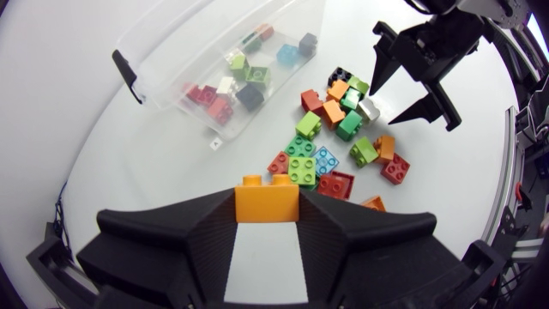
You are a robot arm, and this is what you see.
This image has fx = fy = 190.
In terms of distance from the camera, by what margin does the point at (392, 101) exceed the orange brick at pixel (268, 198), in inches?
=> by 6.9in
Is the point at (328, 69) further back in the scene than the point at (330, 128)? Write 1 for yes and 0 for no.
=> 1
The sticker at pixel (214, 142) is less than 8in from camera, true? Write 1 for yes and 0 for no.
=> 0
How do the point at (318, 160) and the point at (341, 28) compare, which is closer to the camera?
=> It's the point at (318, 160).
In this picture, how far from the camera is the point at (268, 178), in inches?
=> It's roughly 10.5in from the lens.
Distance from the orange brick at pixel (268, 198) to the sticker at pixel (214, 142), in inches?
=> roughly 8.9in
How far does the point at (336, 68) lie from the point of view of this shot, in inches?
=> About 11.1in.
